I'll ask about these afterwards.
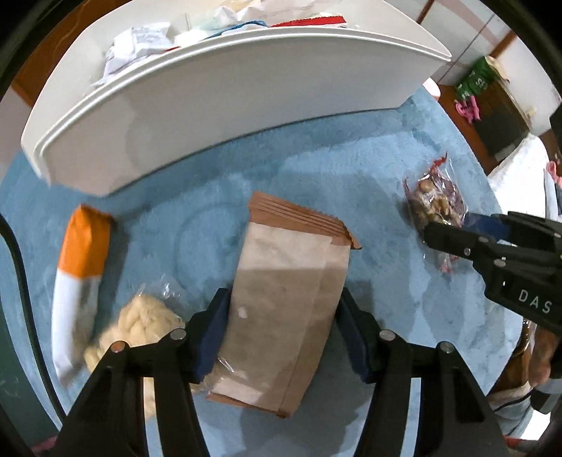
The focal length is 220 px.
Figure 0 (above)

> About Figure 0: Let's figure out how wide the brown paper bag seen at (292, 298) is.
5.0 centimeters.
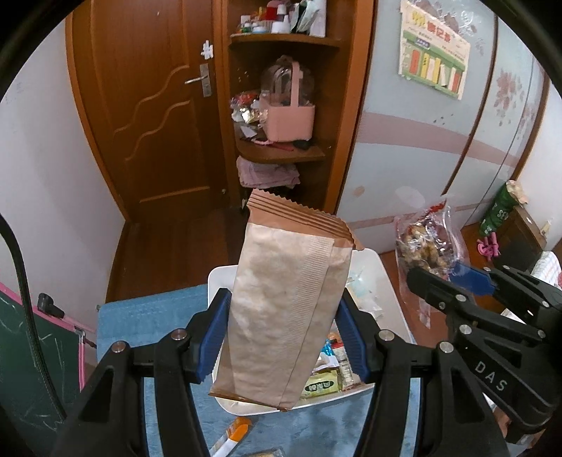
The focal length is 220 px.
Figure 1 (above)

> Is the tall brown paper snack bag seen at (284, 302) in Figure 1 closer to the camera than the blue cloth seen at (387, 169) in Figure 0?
Yes.
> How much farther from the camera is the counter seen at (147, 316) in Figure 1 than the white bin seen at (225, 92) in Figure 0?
28.1 centimeters.
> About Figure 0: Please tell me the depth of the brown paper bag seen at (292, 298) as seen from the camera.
9.6 centimeters.
